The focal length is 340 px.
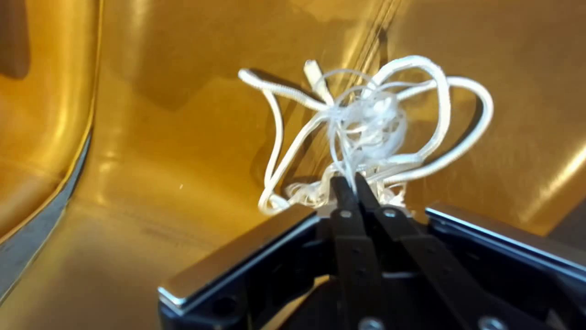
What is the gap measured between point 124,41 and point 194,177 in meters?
0.131

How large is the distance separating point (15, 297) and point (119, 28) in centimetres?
22.4

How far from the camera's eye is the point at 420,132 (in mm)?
284

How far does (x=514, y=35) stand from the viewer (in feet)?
0.828

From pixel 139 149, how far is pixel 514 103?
326 mm

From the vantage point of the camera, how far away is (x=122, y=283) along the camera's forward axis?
283mm

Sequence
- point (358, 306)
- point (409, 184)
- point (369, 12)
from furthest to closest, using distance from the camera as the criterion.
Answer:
point (409, 184)
point (369, 12)
point (358, 306)

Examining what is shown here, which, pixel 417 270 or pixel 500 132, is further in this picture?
pixel 500 132

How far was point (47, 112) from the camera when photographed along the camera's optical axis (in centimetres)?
31.0

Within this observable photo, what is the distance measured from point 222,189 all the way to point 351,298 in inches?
10.23

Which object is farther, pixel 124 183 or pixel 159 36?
pixel 124 183

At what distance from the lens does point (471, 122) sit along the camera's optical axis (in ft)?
0.903

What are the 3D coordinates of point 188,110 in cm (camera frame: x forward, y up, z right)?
(30.2, 4.9, -9.3)

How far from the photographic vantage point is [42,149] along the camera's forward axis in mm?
312

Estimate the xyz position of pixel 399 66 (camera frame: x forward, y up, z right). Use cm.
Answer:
(26.1, 7.6, 8.4)

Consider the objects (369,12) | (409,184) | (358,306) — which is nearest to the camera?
(358,306)

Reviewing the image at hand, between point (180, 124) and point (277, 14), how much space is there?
0.130 meters

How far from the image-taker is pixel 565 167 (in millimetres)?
272

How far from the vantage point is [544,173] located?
27.7 centimetres

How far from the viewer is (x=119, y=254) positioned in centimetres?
29.9

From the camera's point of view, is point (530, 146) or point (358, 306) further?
point (530, 146)

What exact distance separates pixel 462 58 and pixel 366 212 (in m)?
0.193

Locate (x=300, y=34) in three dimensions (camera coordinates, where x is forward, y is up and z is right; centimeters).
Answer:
(27.1, 10.5, 0.7)
